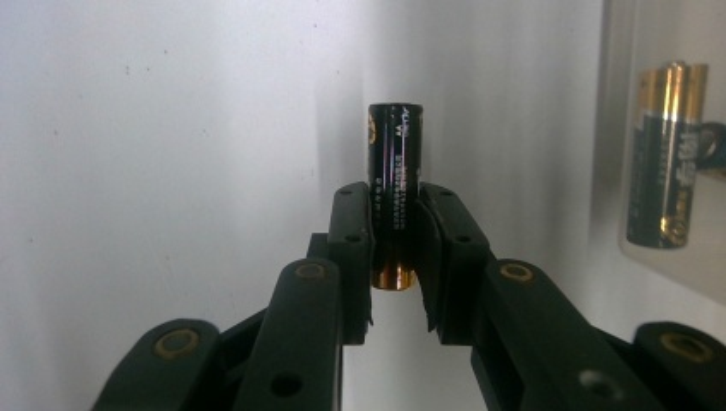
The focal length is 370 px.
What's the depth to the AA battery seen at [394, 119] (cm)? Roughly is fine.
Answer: 8 cm
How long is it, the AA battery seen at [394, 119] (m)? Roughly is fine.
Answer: 0.05 m
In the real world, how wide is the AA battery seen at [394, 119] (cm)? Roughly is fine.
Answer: 1 cm
